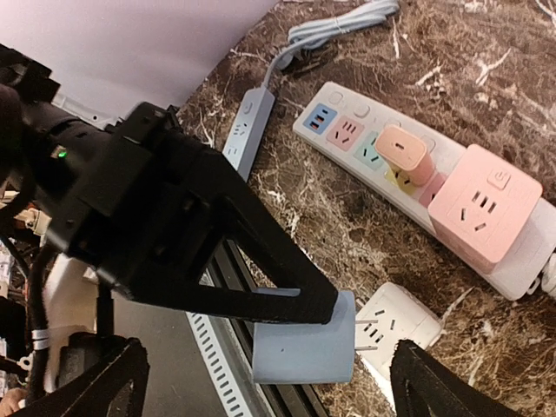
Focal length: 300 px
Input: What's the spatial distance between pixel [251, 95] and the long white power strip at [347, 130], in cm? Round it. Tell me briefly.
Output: About 19 centimetres.
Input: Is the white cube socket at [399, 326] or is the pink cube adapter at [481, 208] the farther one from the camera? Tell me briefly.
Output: My answer is the white cube socket.
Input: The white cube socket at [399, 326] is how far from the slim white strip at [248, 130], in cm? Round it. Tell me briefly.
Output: They're about 31 centimetres apart.
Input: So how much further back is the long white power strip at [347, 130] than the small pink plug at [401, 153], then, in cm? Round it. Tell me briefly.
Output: The long white power strip at [347, 130] sits 9 centimetres further back.
